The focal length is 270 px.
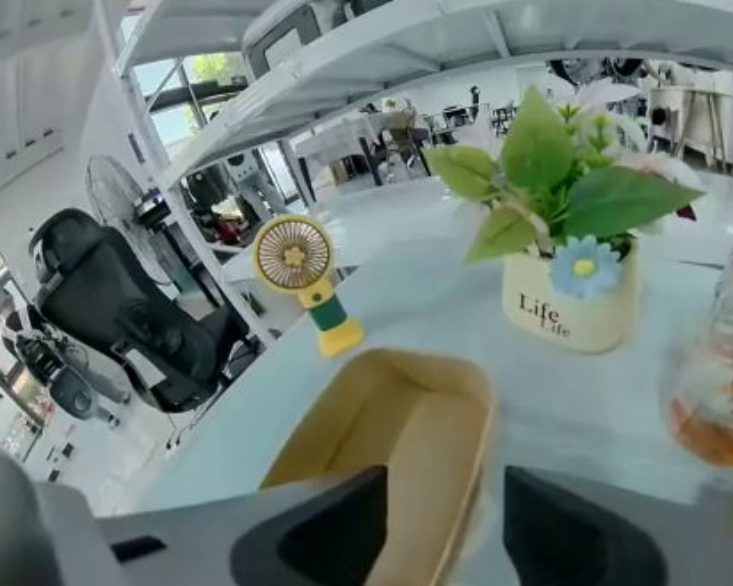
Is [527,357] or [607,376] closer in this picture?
[607,376]

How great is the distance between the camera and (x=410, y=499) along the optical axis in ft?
0.435

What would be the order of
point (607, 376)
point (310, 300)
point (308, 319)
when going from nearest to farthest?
point (607, 376) < point (310, 300) < point (308, 319)

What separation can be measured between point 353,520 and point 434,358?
0.369 feet

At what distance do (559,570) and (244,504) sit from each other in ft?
0.328

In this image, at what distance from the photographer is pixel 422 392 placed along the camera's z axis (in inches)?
7.62

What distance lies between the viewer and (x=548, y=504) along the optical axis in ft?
0.175

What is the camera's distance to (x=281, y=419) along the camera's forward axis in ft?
0.809

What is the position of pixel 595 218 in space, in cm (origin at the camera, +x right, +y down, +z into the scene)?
(11.0, -4.2, 10.2)

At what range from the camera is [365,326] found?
31.8 cm

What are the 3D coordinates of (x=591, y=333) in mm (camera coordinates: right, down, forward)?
(162, 26, 148)

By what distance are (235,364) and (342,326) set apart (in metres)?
1.340

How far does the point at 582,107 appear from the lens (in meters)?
0.108

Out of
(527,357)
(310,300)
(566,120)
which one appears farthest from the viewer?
(310,300)

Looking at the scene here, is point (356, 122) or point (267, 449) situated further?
point (356, 122)

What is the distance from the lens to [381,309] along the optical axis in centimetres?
33.5

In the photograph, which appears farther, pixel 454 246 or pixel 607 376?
pixel 454 246

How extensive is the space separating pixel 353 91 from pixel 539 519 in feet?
3.541

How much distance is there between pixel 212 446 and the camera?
0.836 ft

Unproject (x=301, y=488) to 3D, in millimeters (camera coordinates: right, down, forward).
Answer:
(-26, 64, 79)

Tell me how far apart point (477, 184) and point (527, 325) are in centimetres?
12.6

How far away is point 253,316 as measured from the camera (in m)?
1.081

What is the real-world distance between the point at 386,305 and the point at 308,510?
280 mm
